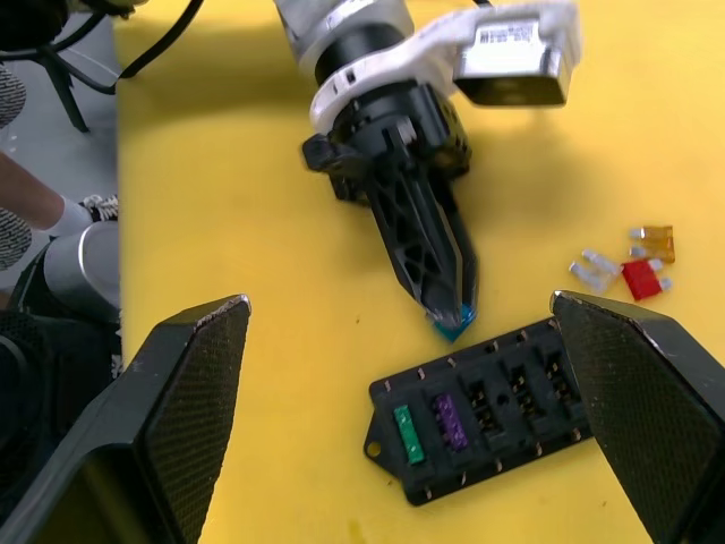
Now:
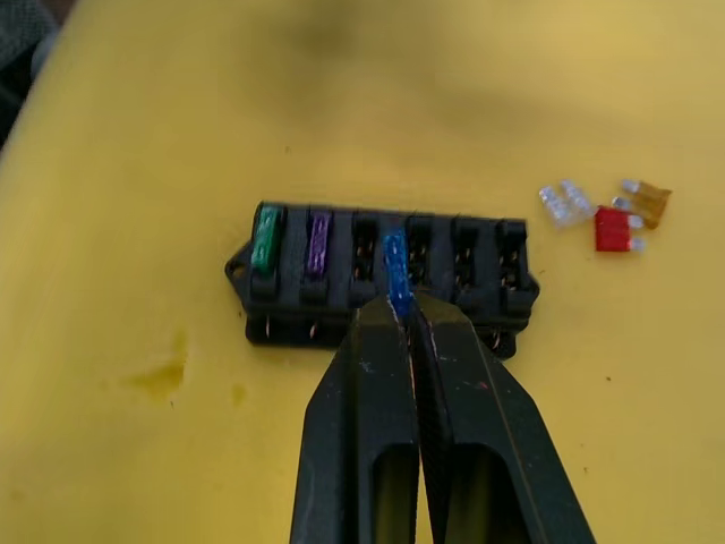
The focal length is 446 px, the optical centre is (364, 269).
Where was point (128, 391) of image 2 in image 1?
out of view
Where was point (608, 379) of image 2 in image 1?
hidden
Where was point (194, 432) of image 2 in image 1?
out of view
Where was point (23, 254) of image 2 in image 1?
hidden
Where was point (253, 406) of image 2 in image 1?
out of view
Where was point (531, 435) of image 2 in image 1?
on the gripper
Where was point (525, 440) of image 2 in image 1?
on the gripper
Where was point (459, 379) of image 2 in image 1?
on the gripper
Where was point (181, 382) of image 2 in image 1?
out of view
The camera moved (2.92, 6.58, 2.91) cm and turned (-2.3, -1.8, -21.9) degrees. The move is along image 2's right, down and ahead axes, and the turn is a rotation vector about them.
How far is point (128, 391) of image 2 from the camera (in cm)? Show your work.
Match in image 1: out of view, so can't triangulate
Depth by eye ≈ 15.1 cm
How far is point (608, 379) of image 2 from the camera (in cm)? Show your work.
Match in image 1: hidden, so can't triangulate
Depth by eye ≈ 16.8 cm
